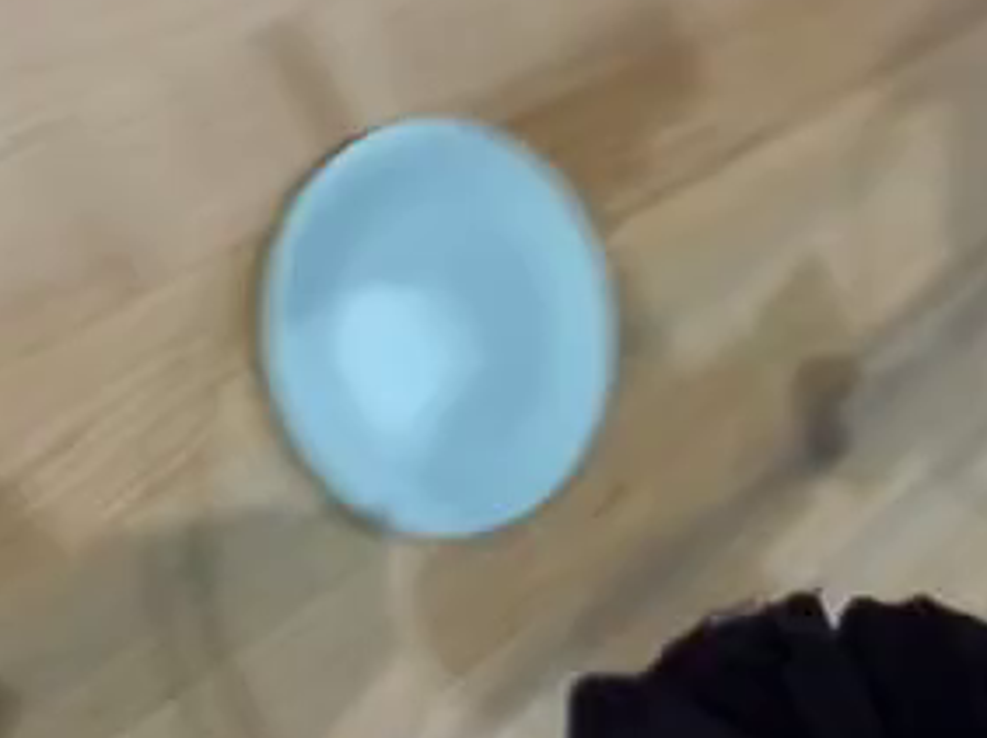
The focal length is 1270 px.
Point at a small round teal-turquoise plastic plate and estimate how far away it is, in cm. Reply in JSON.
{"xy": [435, 274], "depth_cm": 35.8}
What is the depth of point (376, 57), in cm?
35.0
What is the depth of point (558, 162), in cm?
38.9
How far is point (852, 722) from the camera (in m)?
0.166
